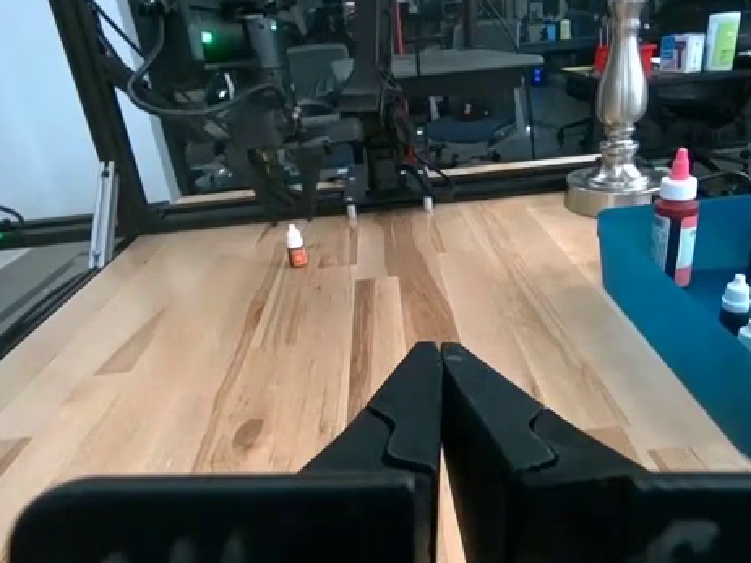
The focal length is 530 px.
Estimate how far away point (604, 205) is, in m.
0.63
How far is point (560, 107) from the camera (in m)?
3.81
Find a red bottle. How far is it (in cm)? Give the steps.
Location: (673, 227)
Opposite edges: (656, 215), (698, 218)
Span in the image = √((698 - 656)² + (218 - 215)²) = 42 px
Actual span ≈ 3.4 cm
Distance from the camera = focal length × actual span / span in the image = 530 × 3.4 / 42 = 42.9 cm
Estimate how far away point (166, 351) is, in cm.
45.5
